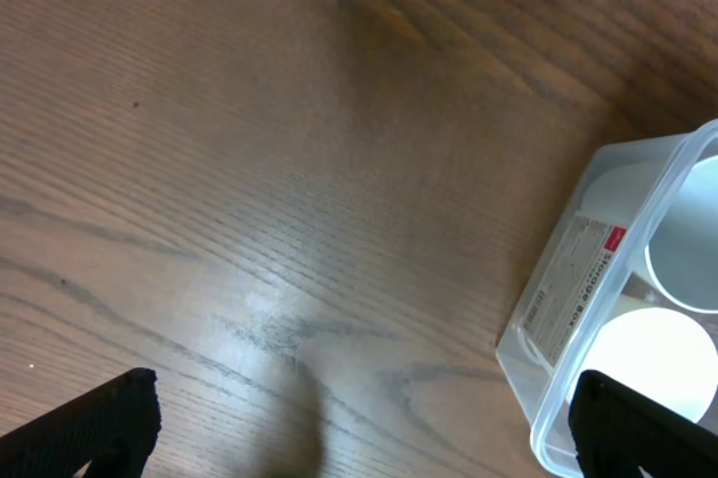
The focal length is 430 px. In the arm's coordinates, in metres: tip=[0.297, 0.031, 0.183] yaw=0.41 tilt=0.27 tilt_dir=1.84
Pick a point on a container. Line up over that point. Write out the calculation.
Container: pixel (582, 277)
Going straight down, the gripper lands at: (347, 235)
Offset right in the image ≈ 0.120 m
Offset up in the image ≈ -0.009 m
Image right, in the arm's axes = (cos(yaw), sin(yaw)) = (cos(0.41), sin(0.41)) = (0.917, 0.399)
Image up, in the arm's axes = (-sin(yaw), cos(yaw)) = (-0.399, 0.917)
Move = offset right × image right + offset up × image up = 0.120 × (0.917, 0.399) + (-0.009) × (-0.399, 0.917) = (0.114, 0.040) m
Target = tip + move = (0.297, 0.031) + (0.114, 0.040) = (0.411, 0.071) m
Distance to move = √(0.114² + 0.040²) = 0.121 m
Lined up before the move (within 0.02 m)? 0.121 ≥ 0.02, so no
